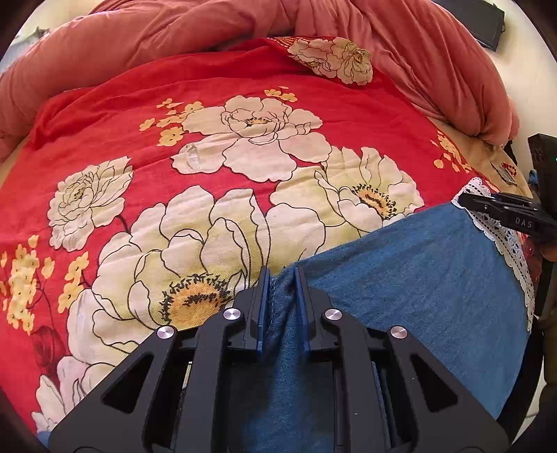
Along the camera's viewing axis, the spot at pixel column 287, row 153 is 190 mm out.
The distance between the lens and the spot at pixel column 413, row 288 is 112 mm.
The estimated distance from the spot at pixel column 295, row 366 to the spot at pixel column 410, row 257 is 102 mm.
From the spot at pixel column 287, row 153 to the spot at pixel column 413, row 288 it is 152 mm.
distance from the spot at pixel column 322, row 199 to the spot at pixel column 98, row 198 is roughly 196 mm
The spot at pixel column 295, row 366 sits 87 mm from the camera.
